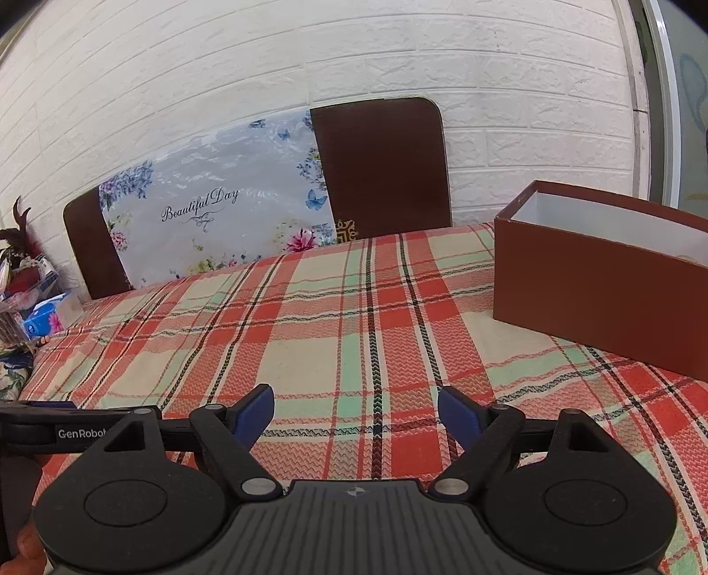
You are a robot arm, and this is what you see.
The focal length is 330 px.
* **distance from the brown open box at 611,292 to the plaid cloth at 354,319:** 24 cm
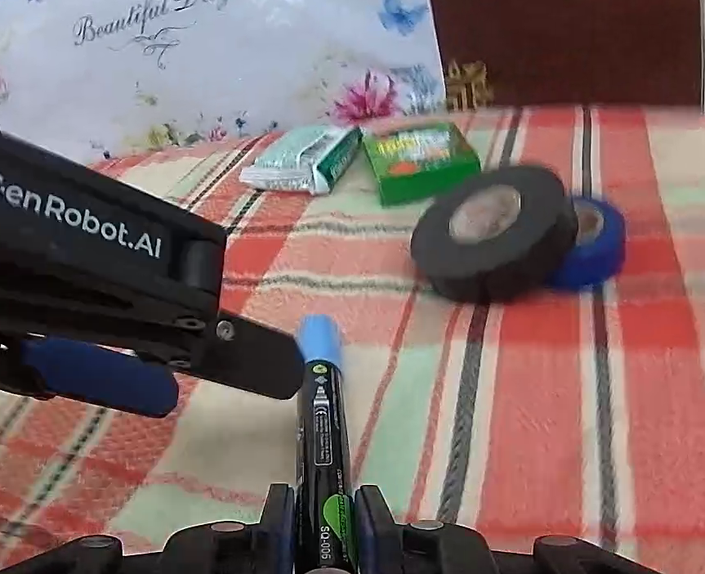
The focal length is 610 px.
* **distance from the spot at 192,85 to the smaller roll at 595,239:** 37 cm
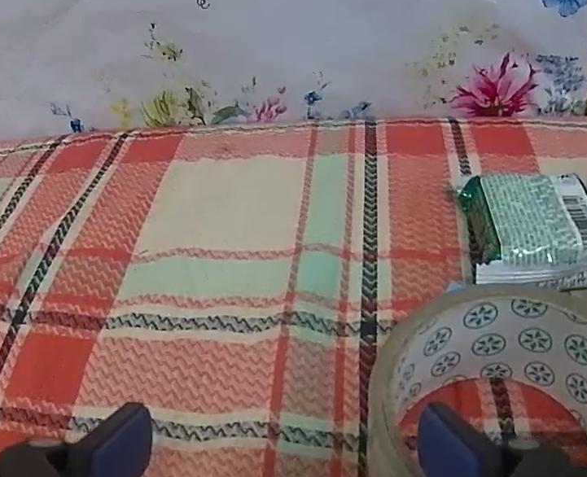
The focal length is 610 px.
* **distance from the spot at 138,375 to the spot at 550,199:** 18 cm
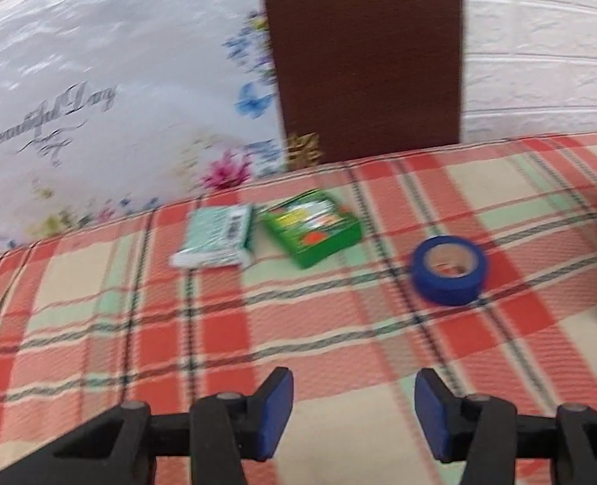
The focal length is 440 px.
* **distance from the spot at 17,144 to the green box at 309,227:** 30 cm
